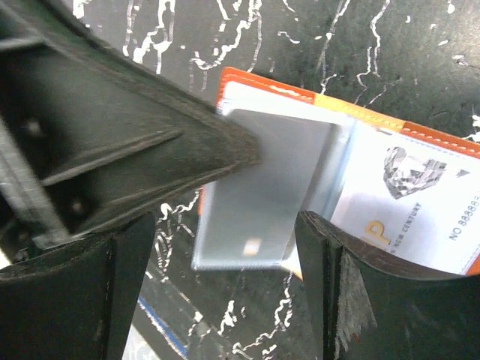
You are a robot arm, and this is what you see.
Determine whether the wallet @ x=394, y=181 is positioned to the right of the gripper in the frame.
Yes
